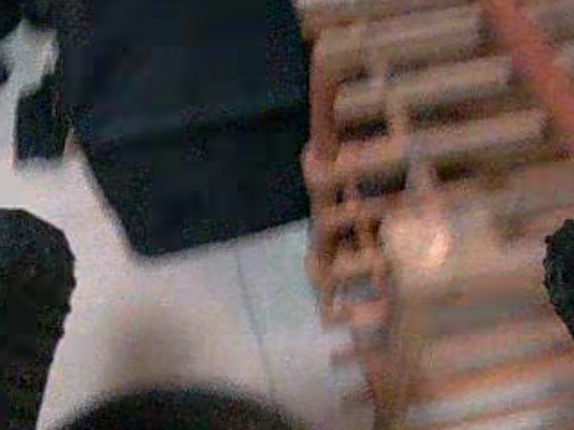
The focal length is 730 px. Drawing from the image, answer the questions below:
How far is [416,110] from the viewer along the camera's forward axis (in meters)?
0.409

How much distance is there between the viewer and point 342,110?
397 millimetres

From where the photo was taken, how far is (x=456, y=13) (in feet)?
1.373

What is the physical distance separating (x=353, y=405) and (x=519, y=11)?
44.2 centimetres

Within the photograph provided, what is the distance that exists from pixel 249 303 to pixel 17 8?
0.563 meters

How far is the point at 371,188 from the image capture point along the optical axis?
61.4cm

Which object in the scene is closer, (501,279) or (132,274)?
(501,279)

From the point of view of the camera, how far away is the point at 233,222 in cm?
79.1

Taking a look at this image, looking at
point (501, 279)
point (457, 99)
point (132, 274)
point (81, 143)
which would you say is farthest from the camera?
point (132, 274)

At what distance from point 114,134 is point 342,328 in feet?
1.020

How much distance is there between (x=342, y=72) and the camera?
0.500 metres

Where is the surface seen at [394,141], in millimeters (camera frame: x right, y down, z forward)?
(55, -38, 370)

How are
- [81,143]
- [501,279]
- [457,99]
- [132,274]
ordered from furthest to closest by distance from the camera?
[132,274], [81,143], [457,99], [501,279]

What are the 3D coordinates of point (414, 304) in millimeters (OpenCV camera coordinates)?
(66, 47, 381)

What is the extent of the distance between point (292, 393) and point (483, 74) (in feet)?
1.416

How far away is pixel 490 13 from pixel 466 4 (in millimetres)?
41

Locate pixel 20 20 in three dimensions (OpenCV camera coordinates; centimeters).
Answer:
(-38.6, -28.0, 101.6)

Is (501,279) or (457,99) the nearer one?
(501,279)

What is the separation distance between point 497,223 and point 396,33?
136 mm

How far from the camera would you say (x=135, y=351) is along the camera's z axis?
76.4 centimetres

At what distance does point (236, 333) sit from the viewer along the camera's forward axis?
2.518 ft

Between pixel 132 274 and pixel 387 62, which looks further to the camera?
pixel 132 274

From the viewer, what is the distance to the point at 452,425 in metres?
0.681
